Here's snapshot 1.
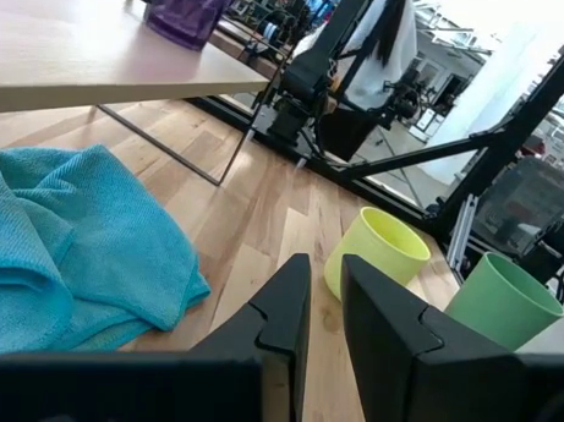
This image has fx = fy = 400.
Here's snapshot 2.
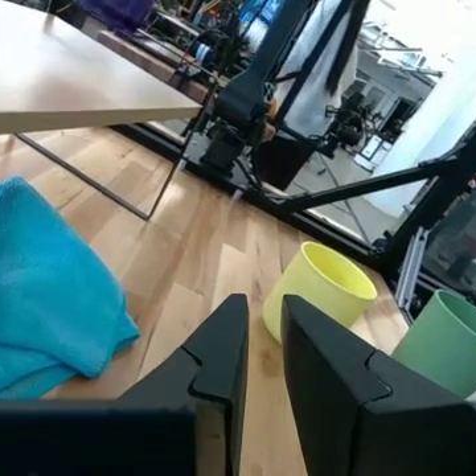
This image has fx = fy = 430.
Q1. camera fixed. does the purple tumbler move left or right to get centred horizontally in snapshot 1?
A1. right

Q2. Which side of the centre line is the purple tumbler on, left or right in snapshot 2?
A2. left

